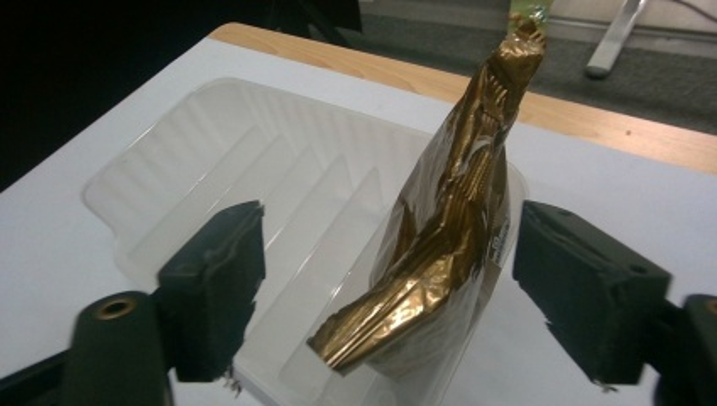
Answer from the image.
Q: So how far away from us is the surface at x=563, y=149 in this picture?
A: 28.3cm
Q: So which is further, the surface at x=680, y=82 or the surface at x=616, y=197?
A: The surface at x=680, y=82
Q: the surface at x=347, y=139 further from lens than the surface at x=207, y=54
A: No
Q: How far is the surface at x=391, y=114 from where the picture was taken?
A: 34.8cm
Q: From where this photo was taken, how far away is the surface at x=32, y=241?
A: 33.2cm
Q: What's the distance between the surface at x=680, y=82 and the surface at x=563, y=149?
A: 119.8cm
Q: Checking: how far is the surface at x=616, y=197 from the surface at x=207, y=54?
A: 47.7cm
